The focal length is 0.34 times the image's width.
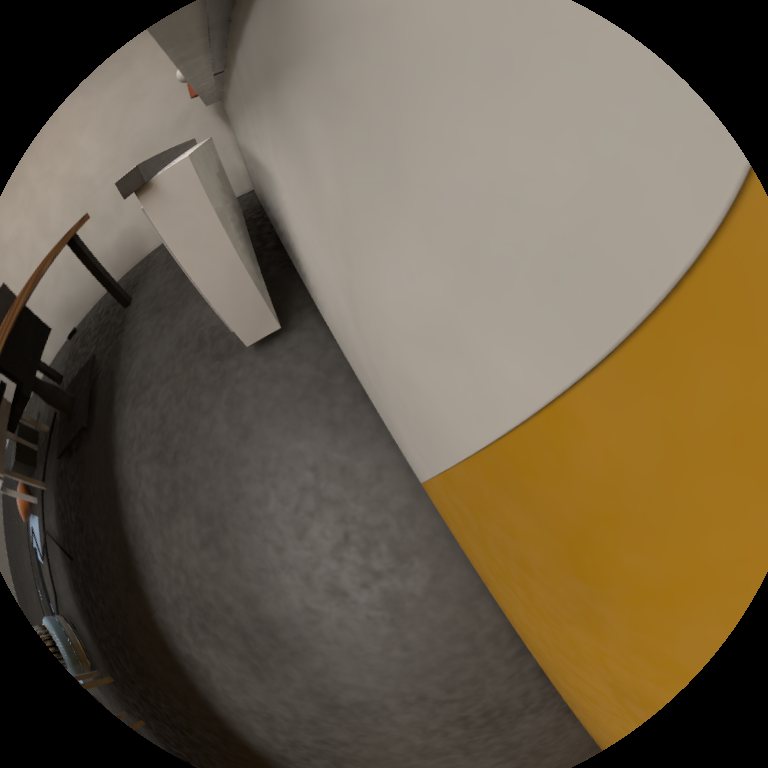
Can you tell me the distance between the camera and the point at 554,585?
0.134 metres

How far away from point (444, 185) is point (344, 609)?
811 mm

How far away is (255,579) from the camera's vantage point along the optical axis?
20.92 inches

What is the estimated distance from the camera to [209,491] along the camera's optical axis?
0.646 m

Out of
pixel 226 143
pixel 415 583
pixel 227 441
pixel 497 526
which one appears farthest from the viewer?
pixel 226 143

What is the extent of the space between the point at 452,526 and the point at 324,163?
65.1 centimetres

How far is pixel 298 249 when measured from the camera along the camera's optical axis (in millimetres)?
601

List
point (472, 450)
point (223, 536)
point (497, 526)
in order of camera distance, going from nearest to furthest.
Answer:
point (472, 450) < point (497, 526) < point (223, 536)

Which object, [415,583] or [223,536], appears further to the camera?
[223,536]

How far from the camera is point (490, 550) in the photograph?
0.285 metres

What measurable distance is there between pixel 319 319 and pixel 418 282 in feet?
2.671

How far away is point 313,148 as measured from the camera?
0.496 ft

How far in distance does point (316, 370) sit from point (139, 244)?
240.8 cm

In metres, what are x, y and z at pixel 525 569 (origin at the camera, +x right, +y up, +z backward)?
(0.143, -0.188, -0.185)

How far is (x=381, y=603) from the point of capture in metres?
0.505

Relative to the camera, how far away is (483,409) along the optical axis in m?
0.143

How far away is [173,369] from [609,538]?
129.0 cm

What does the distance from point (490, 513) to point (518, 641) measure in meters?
0.710

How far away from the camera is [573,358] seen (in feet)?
0.217

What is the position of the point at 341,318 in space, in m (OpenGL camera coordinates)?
(-0.083, 0.128, -0.487)

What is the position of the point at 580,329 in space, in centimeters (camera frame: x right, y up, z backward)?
(5.7, 1.6, -5.9)

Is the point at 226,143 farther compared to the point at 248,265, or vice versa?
the point at 226,143

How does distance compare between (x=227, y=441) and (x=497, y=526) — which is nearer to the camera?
(x=497, y=526)
